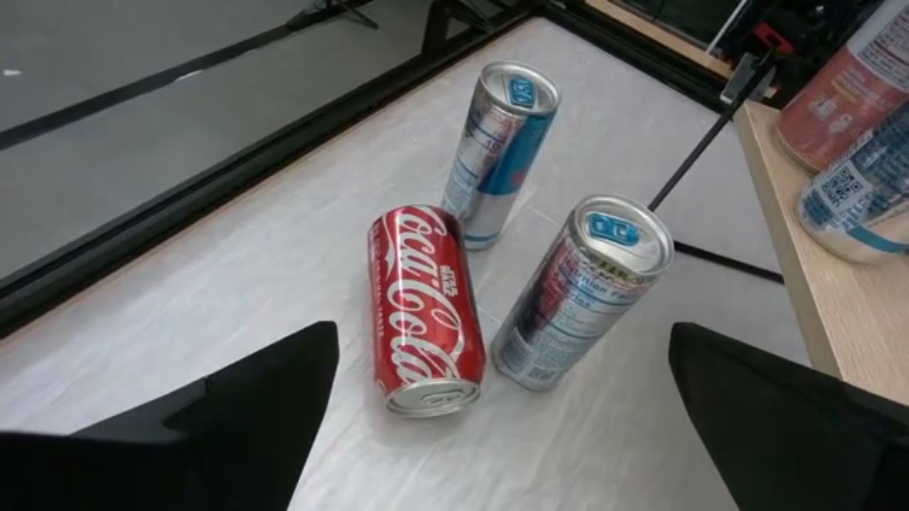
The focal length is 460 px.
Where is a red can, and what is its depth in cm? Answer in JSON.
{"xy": [428, 339], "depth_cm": 24.0}
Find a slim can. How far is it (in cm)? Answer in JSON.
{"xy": [854, 199], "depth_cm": 21.0}
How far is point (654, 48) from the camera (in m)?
0.648
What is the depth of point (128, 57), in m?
1.628
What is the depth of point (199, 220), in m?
0.327
